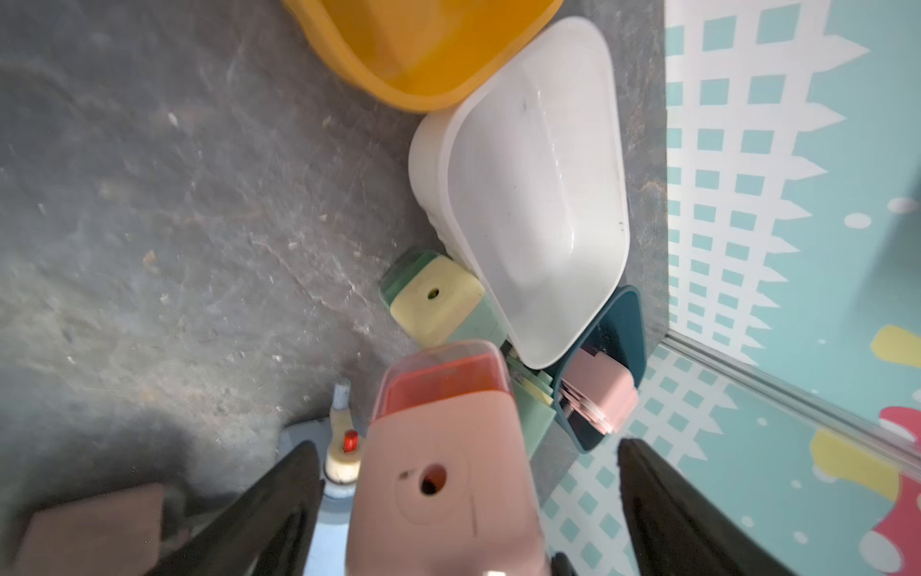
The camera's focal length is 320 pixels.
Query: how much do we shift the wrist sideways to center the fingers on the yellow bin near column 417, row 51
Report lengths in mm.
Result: 29 mm to the left
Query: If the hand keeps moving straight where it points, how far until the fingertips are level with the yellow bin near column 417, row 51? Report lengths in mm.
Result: 179 mm
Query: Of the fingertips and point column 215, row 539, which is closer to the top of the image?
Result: the fingertips
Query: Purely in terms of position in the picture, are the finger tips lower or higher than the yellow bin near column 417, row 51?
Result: lower
